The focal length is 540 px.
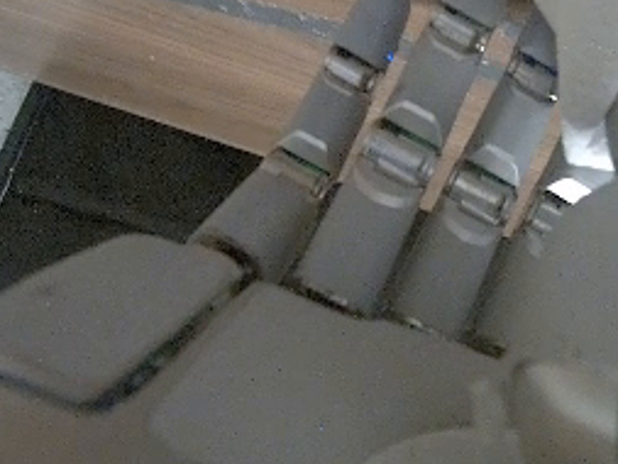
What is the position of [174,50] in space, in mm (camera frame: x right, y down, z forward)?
(-80, -109, 375)

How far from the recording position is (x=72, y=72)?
1.808 ft

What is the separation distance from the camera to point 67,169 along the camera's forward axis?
0.67 metres

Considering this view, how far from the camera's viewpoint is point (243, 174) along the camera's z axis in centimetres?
57.7

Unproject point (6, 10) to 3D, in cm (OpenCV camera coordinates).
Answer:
(-21.1, -15.3, 46.2)

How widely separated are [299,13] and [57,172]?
48.8 cm

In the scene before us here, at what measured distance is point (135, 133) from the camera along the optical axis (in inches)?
25.24

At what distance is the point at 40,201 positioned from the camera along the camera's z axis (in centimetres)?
67.1

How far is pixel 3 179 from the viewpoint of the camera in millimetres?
698

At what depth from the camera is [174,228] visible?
594mm

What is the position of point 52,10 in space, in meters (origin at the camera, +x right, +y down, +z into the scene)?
(-0.162, -0.139, 0.412)

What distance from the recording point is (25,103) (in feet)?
2.31

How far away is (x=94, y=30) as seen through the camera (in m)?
0.41
